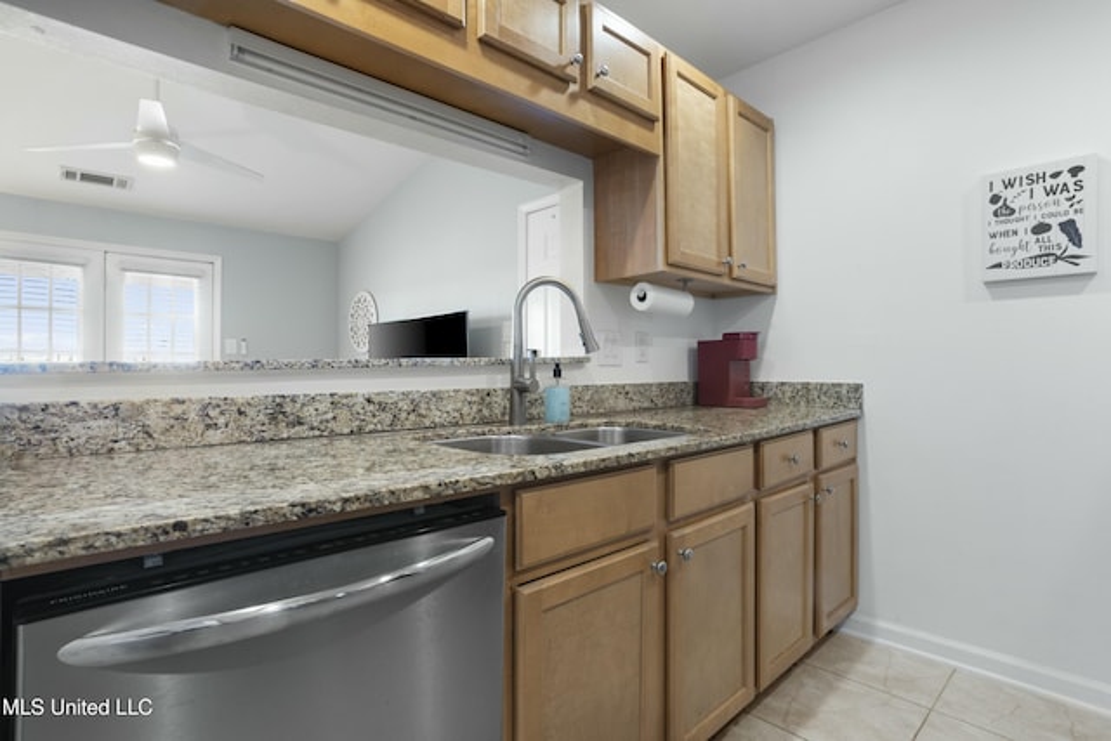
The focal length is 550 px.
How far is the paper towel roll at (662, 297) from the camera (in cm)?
198.3
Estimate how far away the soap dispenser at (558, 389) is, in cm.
174.0
